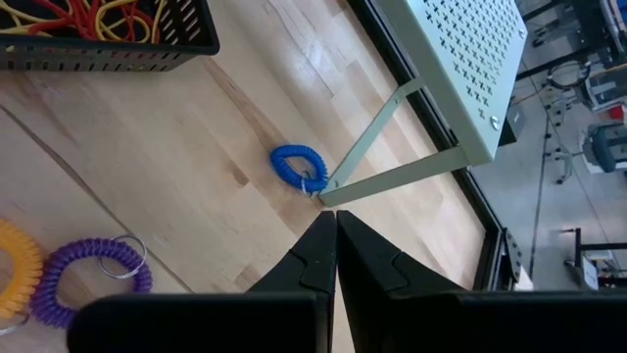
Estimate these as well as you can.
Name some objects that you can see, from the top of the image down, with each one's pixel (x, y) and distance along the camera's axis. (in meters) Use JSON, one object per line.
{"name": "black plastic basket", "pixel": [187, 28], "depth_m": 0.209}
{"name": "perforated metal stand", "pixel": [465, 56], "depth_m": 0.195}
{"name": "office chair", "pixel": [604, 145], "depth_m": 3.895}
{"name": "blue coiled keychain", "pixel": [278, 156], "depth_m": 0.268}
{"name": "yellow coiled keychain", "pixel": [26, 258], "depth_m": 0.152}
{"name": "purple coiled keychain", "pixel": [45, 308], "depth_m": 0.152}

